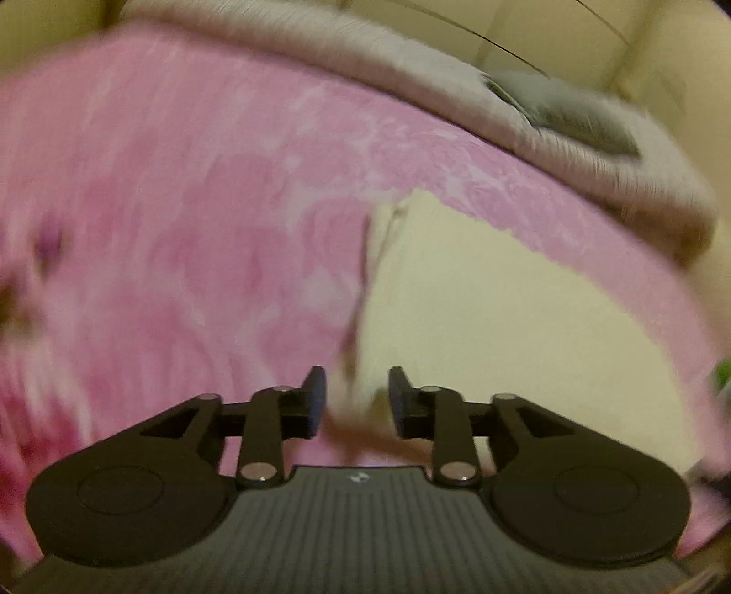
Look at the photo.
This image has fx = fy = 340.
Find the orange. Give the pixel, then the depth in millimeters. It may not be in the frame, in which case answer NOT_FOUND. NOT_FOUND
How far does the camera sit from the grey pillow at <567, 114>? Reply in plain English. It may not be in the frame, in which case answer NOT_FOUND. The estimated depth of the grey pillow at <567, 114> from the camera is 655mm.
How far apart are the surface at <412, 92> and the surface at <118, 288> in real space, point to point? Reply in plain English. Taking depth into account, the surface at <412, 92> and the surface at <118, 288> are 673mm apart.
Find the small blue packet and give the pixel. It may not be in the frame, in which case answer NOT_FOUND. NOT_FOUND
